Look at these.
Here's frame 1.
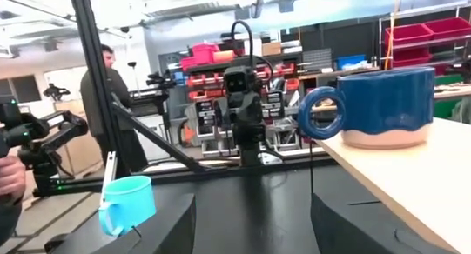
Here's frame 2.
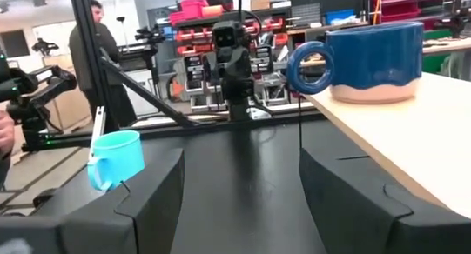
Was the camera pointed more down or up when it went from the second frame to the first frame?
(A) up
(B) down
A
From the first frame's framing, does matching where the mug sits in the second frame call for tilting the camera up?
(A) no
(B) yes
A
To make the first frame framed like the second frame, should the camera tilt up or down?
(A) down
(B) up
A
